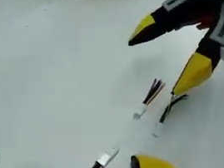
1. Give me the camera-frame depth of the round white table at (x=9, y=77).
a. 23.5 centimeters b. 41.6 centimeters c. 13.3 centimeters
a.
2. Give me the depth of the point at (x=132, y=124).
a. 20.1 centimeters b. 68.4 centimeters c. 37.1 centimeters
a.
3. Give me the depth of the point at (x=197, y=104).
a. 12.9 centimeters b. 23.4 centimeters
b.
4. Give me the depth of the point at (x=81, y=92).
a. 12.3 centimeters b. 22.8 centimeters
b.
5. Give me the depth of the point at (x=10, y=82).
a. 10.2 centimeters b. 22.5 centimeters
b.
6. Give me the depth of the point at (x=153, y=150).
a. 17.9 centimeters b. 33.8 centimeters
a.
